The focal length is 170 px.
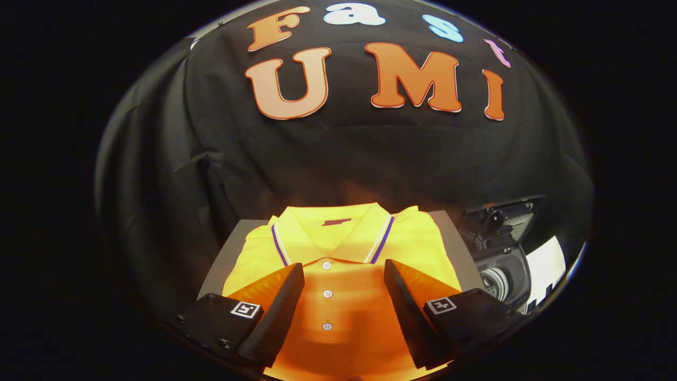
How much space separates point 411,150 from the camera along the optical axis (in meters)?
0.606

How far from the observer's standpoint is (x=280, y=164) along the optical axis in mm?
670

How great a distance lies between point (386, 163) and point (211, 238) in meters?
0.825

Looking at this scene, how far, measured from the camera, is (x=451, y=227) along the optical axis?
0.226 meters

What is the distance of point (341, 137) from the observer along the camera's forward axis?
23.11 inches

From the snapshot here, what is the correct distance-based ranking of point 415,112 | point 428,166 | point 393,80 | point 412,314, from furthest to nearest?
point 428,166 → point 415,112 → point 393,80 → point 412,314

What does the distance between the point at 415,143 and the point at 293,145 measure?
0.472 meters

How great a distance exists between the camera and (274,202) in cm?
79.6

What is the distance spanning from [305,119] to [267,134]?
6.83 inches

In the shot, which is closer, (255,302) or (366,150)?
(255,302)

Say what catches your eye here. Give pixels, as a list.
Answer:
- washing machine (502, 265)
- grey tabletop (232, 249)
- folded yellow polo shirt (338, 249)

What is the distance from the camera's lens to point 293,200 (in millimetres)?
784

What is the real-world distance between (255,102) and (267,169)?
0.335 metres

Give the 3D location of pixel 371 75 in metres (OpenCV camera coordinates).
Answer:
(0.095, -0.455, 0.427)

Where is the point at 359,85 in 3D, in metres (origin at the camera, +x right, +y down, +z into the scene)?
(0.054, -0.414, 0.457)

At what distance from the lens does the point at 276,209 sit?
819 millimetres

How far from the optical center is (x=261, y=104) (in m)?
0.496

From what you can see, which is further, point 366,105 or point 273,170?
point 273,170
